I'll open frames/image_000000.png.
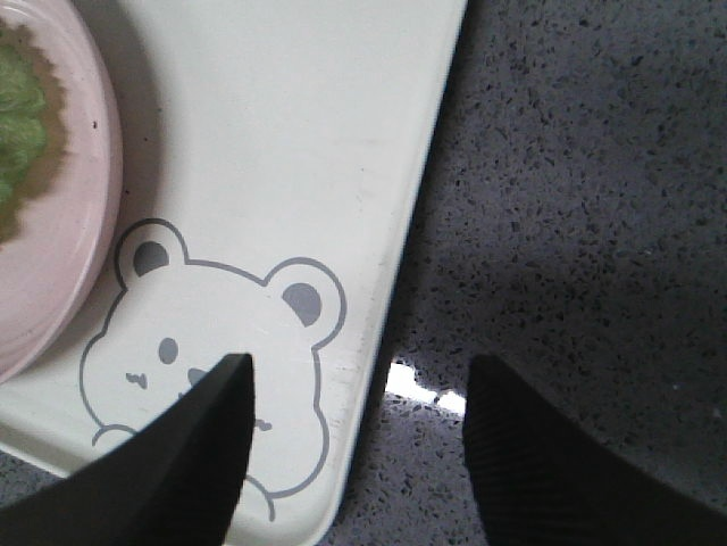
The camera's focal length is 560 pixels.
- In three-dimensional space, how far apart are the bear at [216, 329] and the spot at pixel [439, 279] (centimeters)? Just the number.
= 9.0
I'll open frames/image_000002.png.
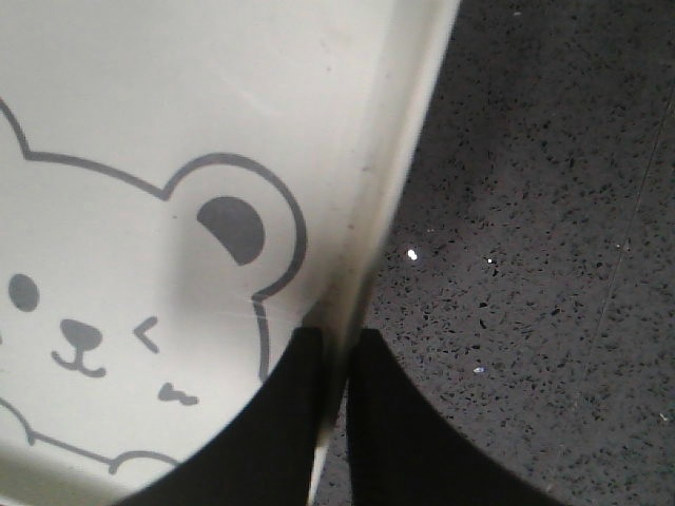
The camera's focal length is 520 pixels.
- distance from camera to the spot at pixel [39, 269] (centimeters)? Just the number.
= 13.1
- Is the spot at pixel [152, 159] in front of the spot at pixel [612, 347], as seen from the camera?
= Yep
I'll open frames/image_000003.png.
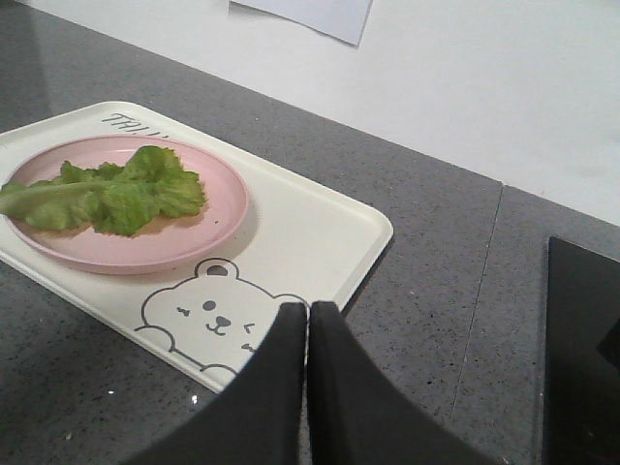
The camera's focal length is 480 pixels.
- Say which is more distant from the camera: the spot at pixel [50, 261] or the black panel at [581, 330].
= black panel at [581, 330]
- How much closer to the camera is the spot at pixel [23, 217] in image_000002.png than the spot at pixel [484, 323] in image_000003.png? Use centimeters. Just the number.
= 29.2
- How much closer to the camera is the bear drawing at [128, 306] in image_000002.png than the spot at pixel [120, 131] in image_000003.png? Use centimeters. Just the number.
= 42.6
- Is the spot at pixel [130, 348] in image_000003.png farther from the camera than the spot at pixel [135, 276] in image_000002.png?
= Yep
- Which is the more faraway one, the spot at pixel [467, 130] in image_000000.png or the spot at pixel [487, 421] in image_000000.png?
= spot at pixel [467, 130] in image_000000.png
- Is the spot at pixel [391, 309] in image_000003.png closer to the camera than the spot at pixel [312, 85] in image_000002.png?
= Nope
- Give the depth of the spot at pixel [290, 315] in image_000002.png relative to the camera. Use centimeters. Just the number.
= 12.2
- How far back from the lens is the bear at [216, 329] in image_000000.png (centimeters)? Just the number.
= 22.0
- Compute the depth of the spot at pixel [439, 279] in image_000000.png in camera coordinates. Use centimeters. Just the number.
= 19.6
